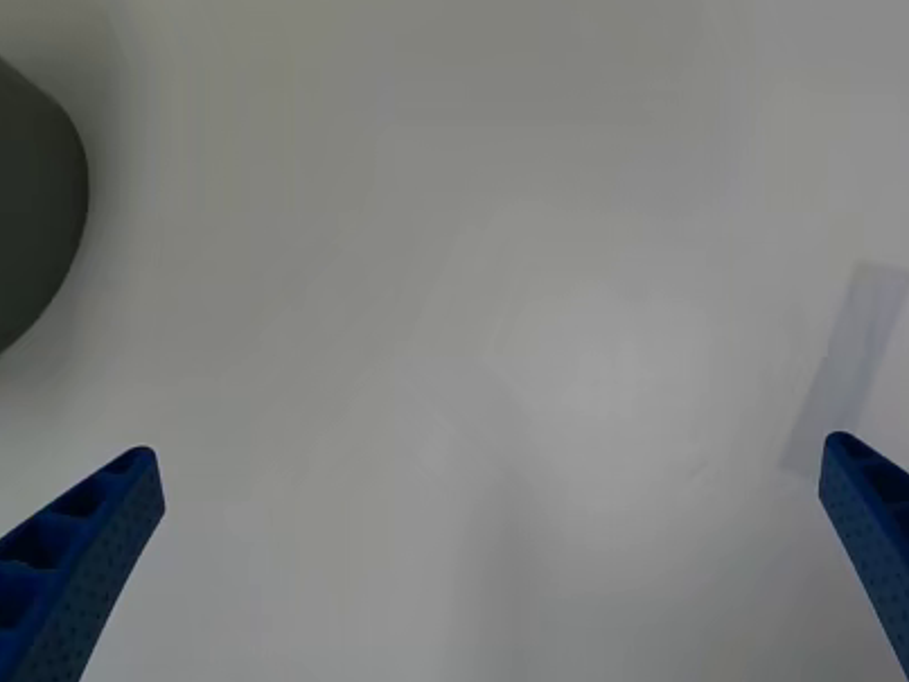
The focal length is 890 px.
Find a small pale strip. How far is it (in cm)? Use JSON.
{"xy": [858, 360], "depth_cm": 32.4}
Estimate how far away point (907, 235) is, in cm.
33.3
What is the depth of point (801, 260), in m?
0.34
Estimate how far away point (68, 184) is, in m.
0.40
